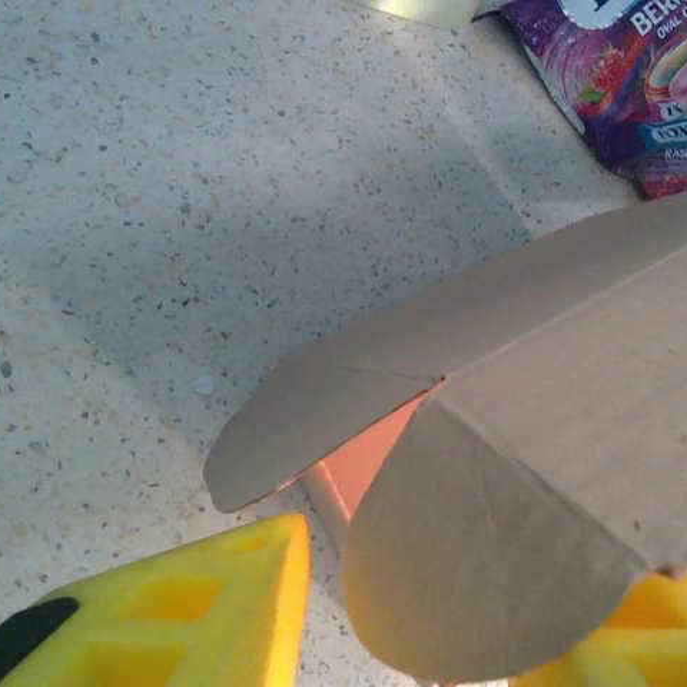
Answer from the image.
**Question:** What lateral correction lines the TCP up with the purple bag at x=679, y=86?
**Answer:** Right: 14.1 cm

**Question:** Along the direction of approach, how far does the purple bag at x=679, y=86 lie ahead of the tips?
**Answer:** ~24.7 cm

**Question:** For pointing straight at the purple bag at x=679, y=86, is the needed shift up or down in the camera frame?
**Answer:** Up

